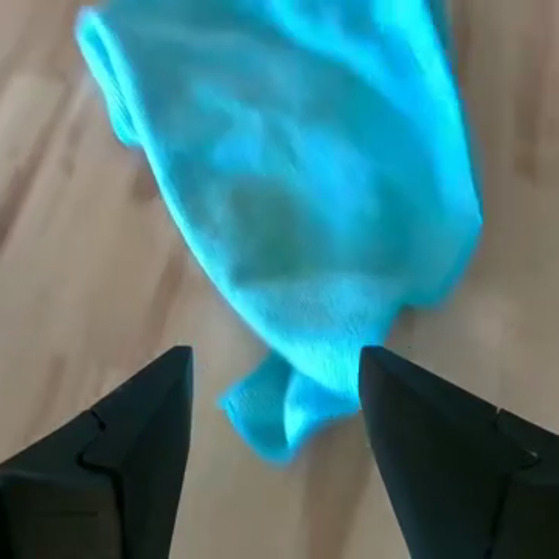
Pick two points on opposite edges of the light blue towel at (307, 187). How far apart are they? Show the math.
Real size ≈ 16.1 cm
Edge pixels: (185, 236), (462, 127)
Apparent size = √((462 − 185)² + (236 − 127)²) = 298 px
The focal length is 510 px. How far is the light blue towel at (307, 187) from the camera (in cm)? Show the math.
Distance = focal length × real size ÷ apparent size = 510 × 16.1 ÷ 298 = 27.6 cm
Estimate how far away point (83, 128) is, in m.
0.303
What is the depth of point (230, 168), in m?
0.265
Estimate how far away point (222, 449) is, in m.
0.233
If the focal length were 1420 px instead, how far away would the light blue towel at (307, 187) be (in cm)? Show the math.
Distance = focal length × real size ÷ apparent size = 1420 × 16.1 ÷ 298 = 76.7 cm
